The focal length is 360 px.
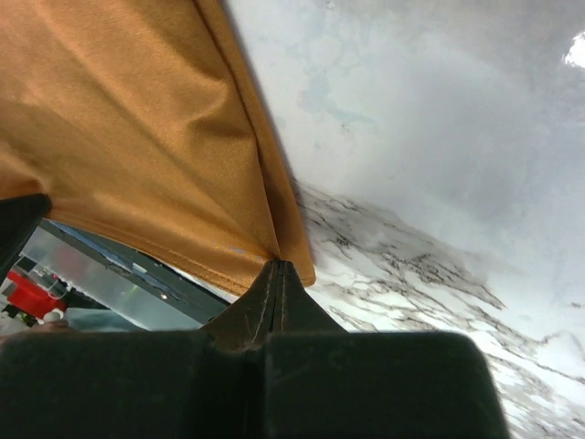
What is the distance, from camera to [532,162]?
8.6 cm

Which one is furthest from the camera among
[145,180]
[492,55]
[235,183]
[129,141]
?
[145,180]

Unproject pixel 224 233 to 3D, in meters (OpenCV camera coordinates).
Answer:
(-0.034, 0.006, 0.173)

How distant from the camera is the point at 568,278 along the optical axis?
0.364ft

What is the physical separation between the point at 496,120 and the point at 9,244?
261 millimetres

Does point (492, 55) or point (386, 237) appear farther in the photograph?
point (386, 237)

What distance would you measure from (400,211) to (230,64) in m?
0.071

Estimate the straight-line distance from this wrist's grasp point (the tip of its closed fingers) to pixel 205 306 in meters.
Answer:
0.241

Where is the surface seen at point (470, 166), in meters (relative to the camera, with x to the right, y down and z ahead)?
(0.047, -0.015, 0.095)

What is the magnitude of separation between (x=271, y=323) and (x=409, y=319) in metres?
0.120

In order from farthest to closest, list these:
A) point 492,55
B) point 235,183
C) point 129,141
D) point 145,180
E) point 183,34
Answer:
point 145,180
point 129,141
point 235,183
point 183,34
point 492,55

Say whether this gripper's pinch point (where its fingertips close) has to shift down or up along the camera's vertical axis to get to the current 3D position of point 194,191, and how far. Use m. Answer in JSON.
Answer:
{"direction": "up", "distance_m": 0.033}

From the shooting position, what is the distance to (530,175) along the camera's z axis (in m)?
0.089

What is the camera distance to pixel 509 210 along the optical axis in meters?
0.100

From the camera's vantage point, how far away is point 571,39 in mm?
65

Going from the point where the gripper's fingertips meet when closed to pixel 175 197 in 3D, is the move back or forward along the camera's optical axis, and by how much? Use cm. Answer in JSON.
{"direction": "forward", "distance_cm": 2.6}

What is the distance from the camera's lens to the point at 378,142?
10.3 centimetres

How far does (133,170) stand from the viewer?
6.96 inches

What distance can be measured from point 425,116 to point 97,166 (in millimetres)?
176

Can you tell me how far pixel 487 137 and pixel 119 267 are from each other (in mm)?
390

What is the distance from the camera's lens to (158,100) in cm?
12.3

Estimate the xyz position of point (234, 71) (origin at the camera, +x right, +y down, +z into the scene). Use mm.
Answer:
(-17, -43, 102)

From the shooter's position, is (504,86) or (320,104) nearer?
(504,86)

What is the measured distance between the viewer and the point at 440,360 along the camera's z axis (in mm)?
32

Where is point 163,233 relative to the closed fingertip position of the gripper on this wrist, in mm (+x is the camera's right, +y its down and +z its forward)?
(-72, -12, 62)

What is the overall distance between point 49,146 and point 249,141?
0.505ft

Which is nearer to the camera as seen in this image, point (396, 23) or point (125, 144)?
point (396, 23)
